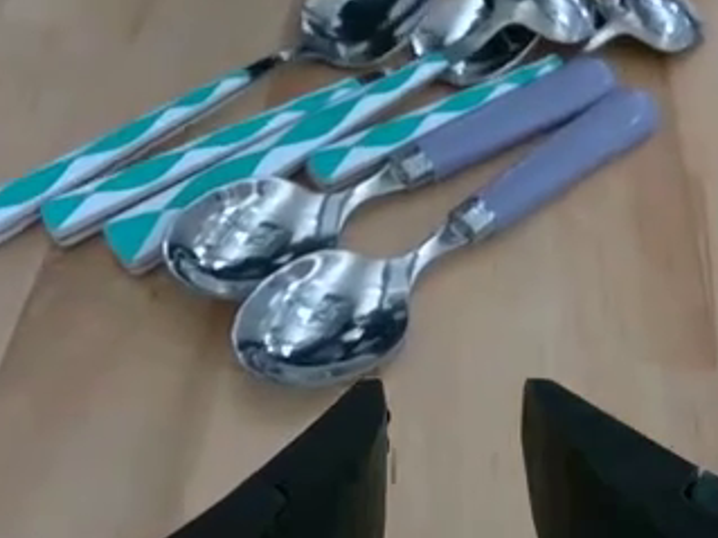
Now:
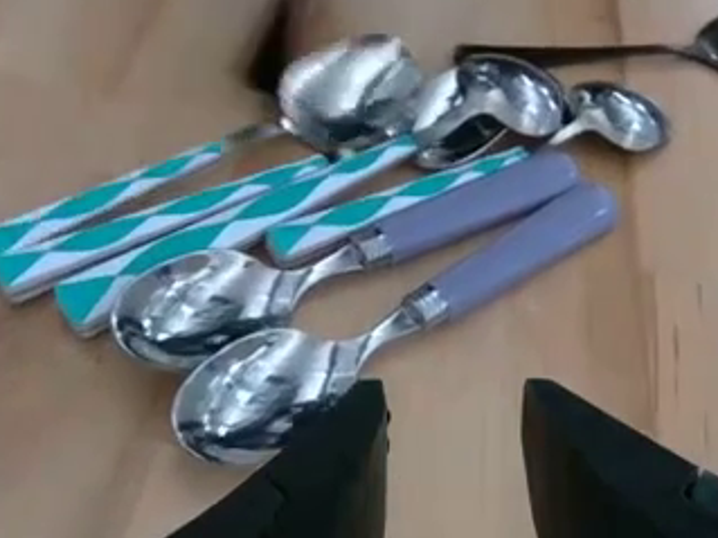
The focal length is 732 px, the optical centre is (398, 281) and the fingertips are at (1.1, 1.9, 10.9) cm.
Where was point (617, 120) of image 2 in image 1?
[650, 22]
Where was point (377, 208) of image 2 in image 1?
[414, 126]
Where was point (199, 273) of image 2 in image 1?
[248, 198]
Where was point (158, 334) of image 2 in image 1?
[214, 261]
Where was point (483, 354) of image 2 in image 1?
[535, 263]
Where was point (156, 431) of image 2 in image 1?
[218, 359]
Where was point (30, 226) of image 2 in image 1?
[69, 162]
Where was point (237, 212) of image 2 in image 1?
[275, 140]
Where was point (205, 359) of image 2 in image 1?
[260, 283]
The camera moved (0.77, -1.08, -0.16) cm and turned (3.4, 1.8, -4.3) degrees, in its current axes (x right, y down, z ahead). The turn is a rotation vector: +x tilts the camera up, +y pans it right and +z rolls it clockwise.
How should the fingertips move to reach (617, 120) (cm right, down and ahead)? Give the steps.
Same point in image 1: (650, 22)
Lens distortion: small
Without the rotation = (650, 22) rotated by (-3.4, -1.8, 4.3) degrees = (637, 90)
Shift in y = 90 - 120 = -30 px
Pixels from centre = 90 - 281 = -191 px
Depth = (focal length * move down - pixels from centre * move ahead) / shift = (732 * (-1.08) - (-191) * (-0.16)) / (-30) = (-790.56 - 30.56) / (-30) = -821.12 / (-30) = 27.4 cm
Right of the camera = (x - centre x) * depth / focal length = (617 - 398) * 27.4 / 732 = 8.2 cm
Down from the camera = (y - centre y) * depth / focal length = (120 - 281) * 27.4 / 732 = -6.0 cm
Offset = (right, down, depth) - fingertips = (8.2, -6.0, 27.4) - (1.1, 1.9, 10.9) = (7.1, -7.9, 16.5) cm
If I closed now, would that point be between the fingertips? no
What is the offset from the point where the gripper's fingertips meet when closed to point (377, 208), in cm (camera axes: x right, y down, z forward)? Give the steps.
Same point in image 1: (414, 126)
Lens distortion: small
Without the rotation = (414, 126) rotated by (-3.4, -1.8, 4.3) degrees = (401, 172)
Shift in y = 172 - 208 = -36 px
Pixels from centre = 172 - 281 = -109 px
Depth = (focal length * move down - pixels from centre * move ahead) / shift = (732 * (-1.08) - (-109) * (-0.16)) / (-36) = (-790.56 - 17.44) / (-36) = -808 / (-36) = 22.4 cm
Right of the camera = (x - centre x) * depth / focal length = (377 - 398) * 22.4 / 732 = -0.6 cm
Down from the camera = (y - centre y) * depth / focal length = (208 - 281) * 22.4 / 732 = -2.2 cm
Offset = (right, down, depth) - fingertips = (-0.6, -2.2, 22.4) - (1.1, 1.9, 10.9) = (-1.7, -4.1, 11.5) cm
If I closed now, would that point be between the fingertips? no
